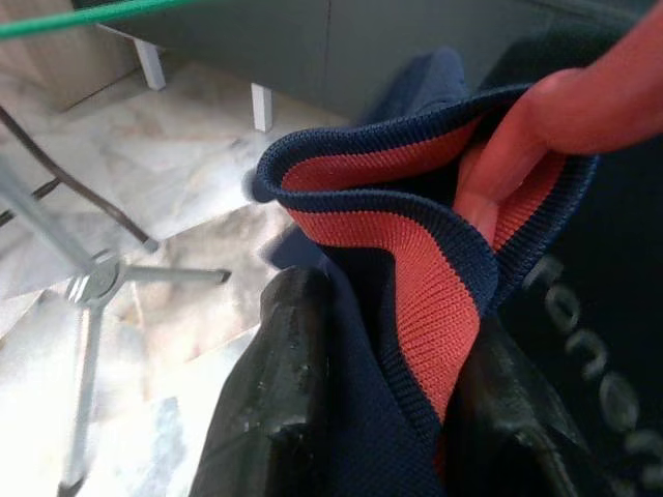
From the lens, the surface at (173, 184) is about 105.6 centimetres away.
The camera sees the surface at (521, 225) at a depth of 6.7 centimetres.
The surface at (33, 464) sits 67.7 centimetres from the camera.
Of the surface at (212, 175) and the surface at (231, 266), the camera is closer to the surface at (231, 266).
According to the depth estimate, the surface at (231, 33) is 91.7 centimetres from the camera.
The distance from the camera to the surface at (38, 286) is 86.2 centimetres.
